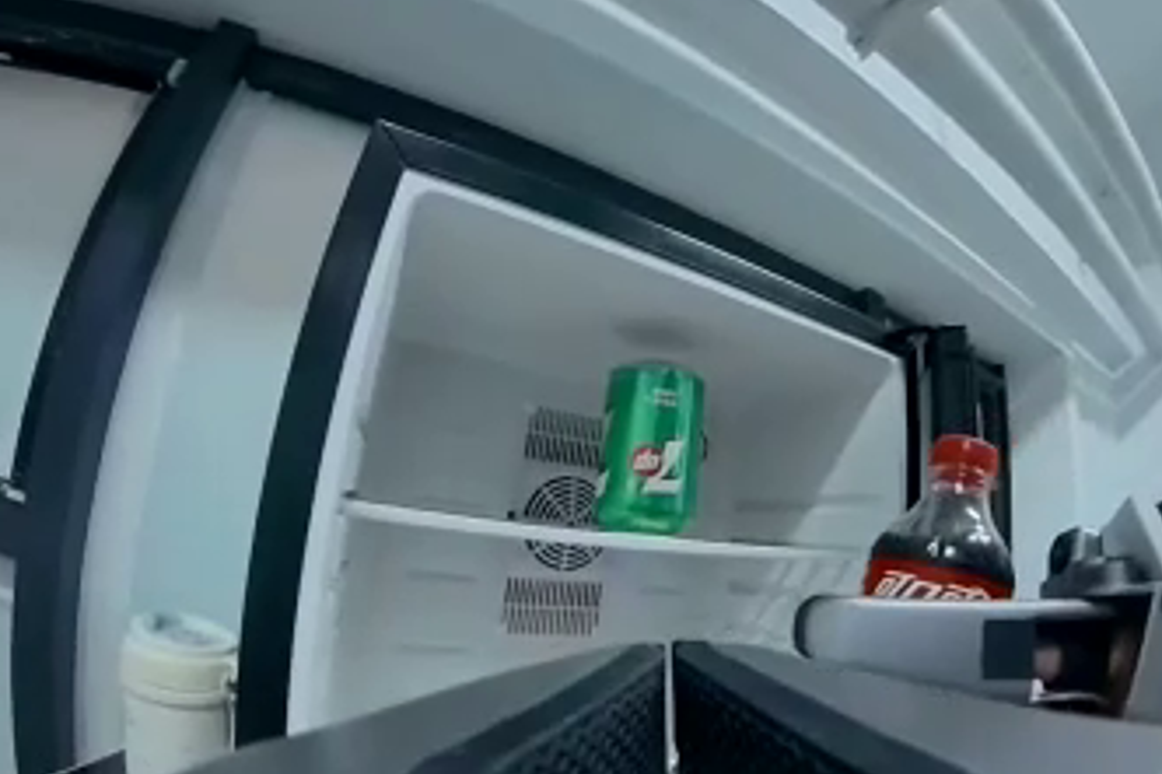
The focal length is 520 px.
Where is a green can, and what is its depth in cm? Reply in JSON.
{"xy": [652, 436], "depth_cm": 32.2}
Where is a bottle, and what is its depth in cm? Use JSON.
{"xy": [946, 548], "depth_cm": 17.9}
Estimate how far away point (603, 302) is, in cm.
33.5
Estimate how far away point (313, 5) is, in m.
0.696
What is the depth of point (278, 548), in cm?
17.5
